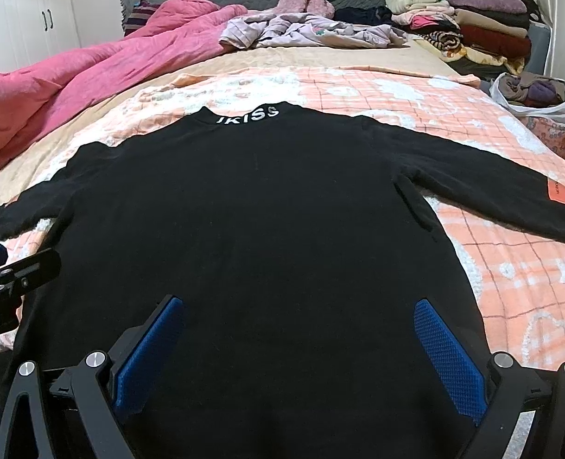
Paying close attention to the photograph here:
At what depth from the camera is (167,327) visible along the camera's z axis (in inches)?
3.92

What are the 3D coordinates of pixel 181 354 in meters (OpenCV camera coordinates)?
(-0.070, 0.086, 0.175)

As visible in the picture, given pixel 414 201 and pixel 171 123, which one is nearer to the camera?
pixel 414 201

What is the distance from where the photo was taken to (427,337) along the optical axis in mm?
97

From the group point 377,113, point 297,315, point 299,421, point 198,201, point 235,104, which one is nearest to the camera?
point 299,421

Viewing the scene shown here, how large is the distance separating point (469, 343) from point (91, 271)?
0.287 meters

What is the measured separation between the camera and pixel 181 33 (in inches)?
35.09

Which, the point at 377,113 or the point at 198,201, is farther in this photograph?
the point at 377,113

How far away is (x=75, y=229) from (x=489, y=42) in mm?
1964

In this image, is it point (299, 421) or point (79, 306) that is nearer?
point (299, 421)

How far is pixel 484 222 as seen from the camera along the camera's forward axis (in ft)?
0.755

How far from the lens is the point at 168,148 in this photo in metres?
0.361

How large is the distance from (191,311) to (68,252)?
16.8 centimetres

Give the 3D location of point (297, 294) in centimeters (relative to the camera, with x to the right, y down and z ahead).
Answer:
(1.1, 4.6, 20.0)

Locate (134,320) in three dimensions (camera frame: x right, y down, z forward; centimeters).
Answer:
(-11.7, 7.1, 19.4)

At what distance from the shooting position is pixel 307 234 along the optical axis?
0.783 ft

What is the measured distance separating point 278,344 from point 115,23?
9.460 feet

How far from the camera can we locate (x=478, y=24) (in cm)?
100.9

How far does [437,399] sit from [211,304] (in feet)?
0.553

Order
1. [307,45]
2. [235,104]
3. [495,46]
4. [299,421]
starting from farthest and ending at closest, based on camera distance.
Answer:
[495,46], [307,45], [235,104], [299,421]

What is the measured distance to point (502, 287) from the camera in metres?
0.179

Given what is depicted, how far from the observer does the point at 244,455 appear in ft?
0.411

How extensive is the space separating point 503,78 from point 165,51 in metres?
1.646
